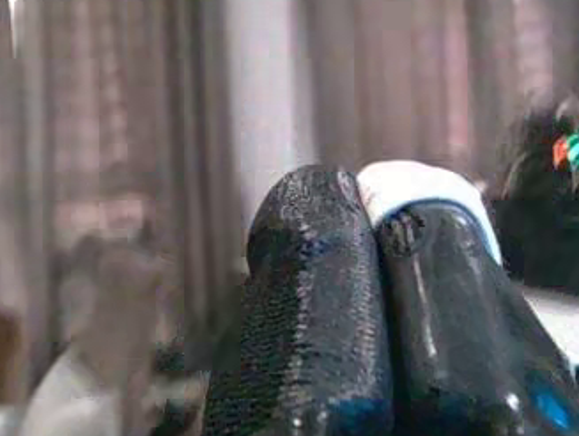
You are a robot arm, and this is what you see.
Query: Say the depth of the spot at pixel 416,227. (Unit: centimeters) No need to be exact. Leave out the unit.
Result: 8
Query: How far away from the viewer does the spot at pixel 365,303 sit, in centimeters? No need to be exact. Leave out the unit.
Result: 7
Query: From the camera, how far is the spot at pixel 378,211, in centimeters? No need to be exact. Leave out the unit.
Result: 8
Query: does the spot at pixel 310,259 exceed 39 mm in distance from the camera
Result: Yes.
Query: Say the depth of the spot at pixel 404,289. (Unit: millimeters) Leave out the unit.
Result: 72
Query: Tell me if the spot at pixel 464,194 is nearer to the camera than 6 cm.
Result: No.
